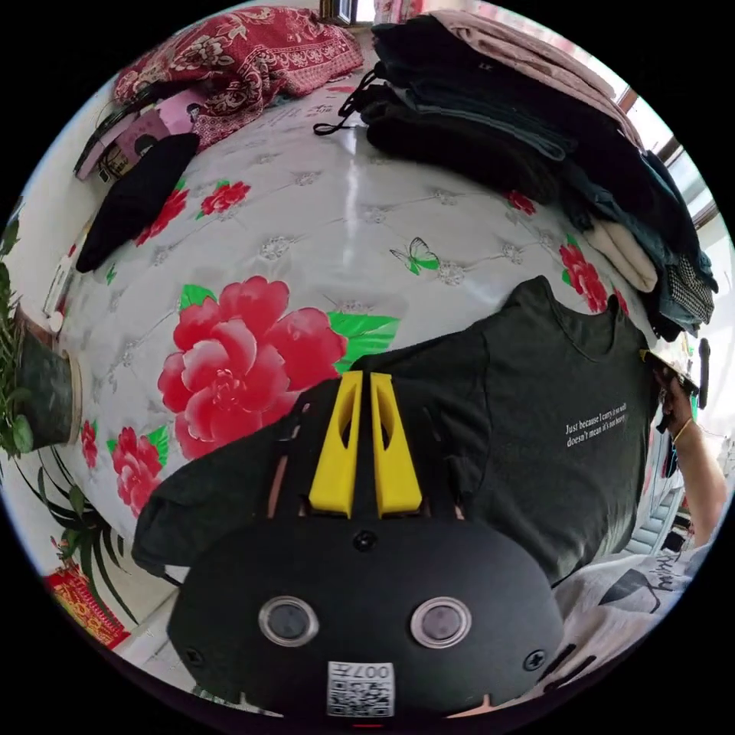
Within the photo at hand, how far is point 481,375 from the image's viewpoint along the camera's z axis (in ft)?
0.679

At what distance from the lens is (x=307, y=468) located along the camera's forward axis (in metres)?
0.070

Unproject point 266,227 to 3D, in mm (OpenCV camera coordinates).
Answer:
(-127, -181, 213)

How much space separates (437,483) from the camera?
0.214 ft

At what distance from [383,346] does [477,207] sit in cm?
27.7

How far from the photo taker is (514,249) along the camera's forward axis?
238 mm

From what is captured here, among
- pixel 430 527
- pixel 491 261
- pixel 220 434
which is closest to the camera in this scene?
pixel 430 527

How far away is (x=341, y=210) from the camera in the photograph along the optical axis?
0.731ft

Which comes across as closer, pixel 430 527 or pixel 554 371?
pixel 430 527

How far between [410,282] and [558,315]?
0.214 metres

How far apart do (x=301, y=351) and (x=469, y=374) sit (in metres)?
0.167

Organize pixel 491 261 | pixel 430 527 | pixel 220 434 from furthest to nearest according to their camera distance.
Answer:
pixel 491 261 > pixel 220 434 > pixel 430 527

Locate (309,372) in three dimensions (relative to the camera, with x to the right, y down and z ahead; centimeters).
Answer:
(-5.4, -0.1, 19.0)

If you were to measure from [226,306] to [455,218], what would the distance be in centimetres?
30.7

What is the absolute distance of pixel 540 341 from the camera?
0.694 ft

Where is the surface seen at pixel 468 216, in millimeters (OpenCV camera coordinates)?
(141, -223, 239)

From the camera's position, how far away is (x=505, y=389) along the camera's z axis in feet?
0.685

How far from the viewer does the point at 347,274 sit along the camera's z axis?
208 mm

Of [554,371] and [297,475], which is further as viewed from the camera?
[554,371]

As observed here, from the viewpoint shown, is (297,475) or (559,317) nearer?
(297,475)

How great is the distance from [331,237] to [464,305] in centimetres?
16.7

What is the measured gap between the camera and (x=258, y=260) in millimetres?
205

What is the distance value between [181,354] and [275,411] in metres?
0.135
